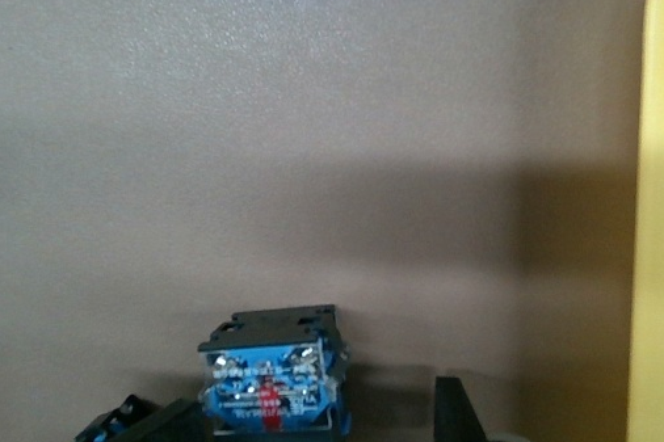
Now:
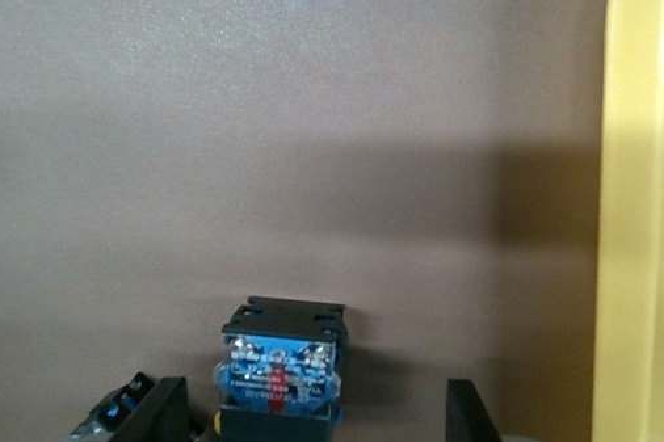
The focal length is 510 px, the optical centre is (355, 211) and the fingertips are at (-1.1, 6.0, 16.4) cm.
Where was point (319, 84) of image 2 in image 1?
[329, 89]
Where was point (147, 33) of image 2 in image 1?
[149, 34]
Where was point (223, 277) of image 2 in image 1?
[223, 293]
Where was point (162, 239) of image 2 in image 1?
[158, 252]
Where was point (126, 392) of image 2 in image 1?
[116, 417]
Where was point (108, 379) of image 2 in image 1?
[97, 402]
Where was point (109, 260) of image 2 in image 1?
[102, 273]
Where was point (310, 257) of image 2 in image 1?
[316, 274]
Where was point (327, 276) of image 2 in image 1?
[334, 293]
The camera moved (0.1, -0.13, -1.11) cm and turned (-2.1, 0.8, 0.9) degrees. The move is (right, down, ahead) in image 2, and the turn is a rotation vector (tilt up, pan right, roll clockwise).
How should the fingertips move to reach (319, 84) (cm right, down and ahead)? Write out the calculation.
In image 1: (329, 89)
Lens distortion: small
Without the rotation = (329, 89) rotated by (2.1, -0.8, -0.9) degrees = (319, 69)
Parallax in y = 69 - 84 = -15 px
Pixels from centre = 69 - 211 = -142 px
Depth = (focal length · move down - pixels from centre · move ahead) / parallax = (510 · (-0.13) - (-142) · (-1.11)) / (-15) = (-66.3 - 157.62) / (-15) = -223.92 / (-15) = 14.9 cm
Right of the camera = (x - centre x) · depth / focal length = (319 - 355) · 14.9 / 510 = -1.1 cm
Down from the camera = (y - centre y) · depth / focal length = (84 - 211) · 14.9 / 510 = -3.7 cm
From the fingertips = (right, down, depth) - fingertips = (-1.1, -3.7, 14.9) - (-1.1, 6.0, 16.4) = (0.0, -9.7, -1.5) cm
Between the fingers? no
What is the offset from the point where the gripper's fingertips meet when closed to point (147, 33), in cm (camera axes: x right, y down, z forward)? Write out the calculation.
In image 1: (149, 34)
Lens distortion: small
Without the rotation = (149, 34) rotated by (2.1, -0.8, -0.9) degrees = (135, 15)
Parallax in y = 15 - 33 = -18 px
Pixels from centre = 15 - 211 = -196 px
Depth = (focal length · move down - pixels from centre · move ahead) / parallax = (510 · (-0.13) - (-196) · (-1.11)) / (-18) = (-66.3 - 217.56) / (-18) = -283.86 / (-18) = 15.8 cm
Right of the camera = (x - centre x) · depth / focal length = (147 - 355) · 15.8 / 510 = -6.4 cm
Down from the camera = (y - centre y) · depth / focal length = (33 - 211) · 15.8 / 510 = -5.5 cm
From the fingertips = (right, down, depth) - fingertips = (-6.4, -5.5, 15.8) - (-1.1, 6.0, 16.4) = (-5.3, -11.5, -0.6) cm
Between the fingers? no
